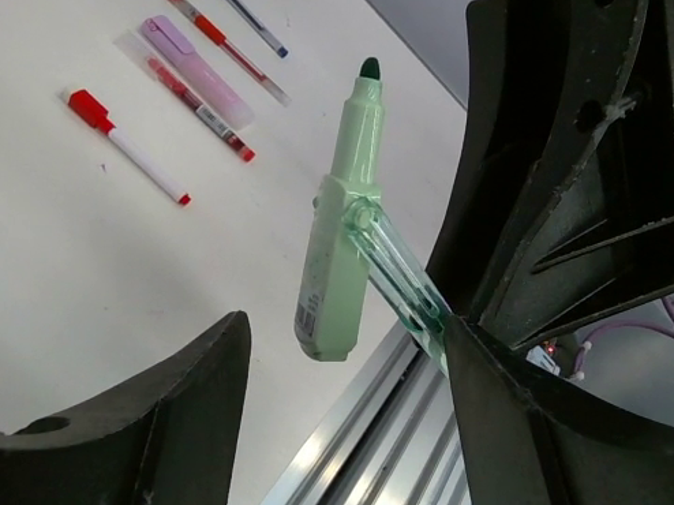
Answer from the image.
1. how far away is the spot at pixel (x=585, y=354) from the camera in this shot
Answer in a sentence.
The camera is 56.4 cm from the spot at pixel (x=585, y=354).
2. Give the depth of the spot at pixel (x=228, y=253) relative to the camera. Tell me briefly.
39.3 cm.
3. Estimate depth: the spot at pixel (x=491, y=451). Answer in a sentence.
It's about 10.4 cm away.
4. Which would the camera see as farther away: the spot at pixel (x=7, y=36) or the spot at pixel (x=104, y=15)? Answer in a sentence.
I think the spot at pixel (x=104, y=15).
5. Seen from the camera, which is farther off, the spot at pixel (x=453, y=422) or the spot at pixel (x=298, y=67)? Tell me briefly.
The spot at pixel (x=298, y=67), by depth.
